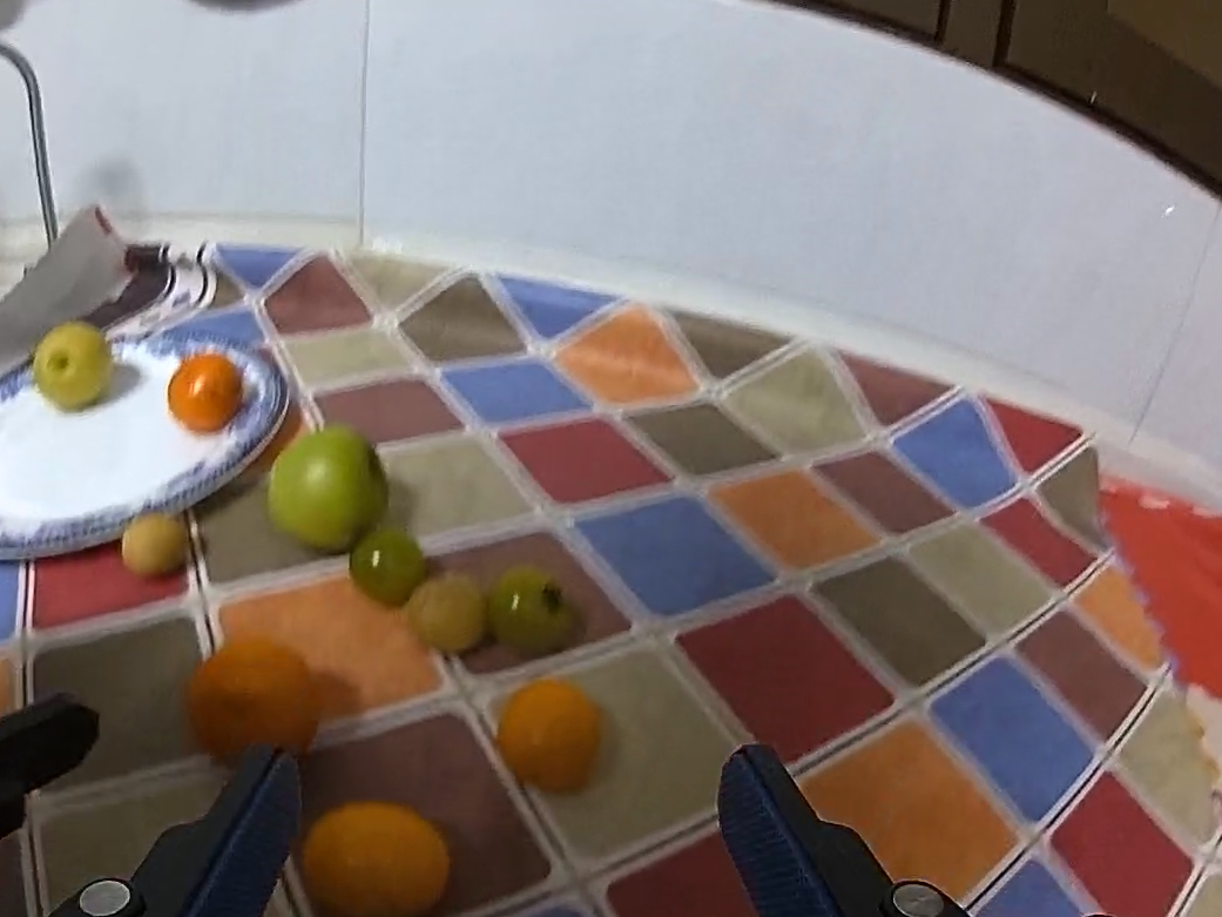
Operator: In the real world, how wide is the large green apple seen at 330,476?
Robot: ~48 mm
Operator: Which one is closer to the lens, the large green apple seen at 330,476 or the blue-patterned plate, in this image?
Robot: The large green apple
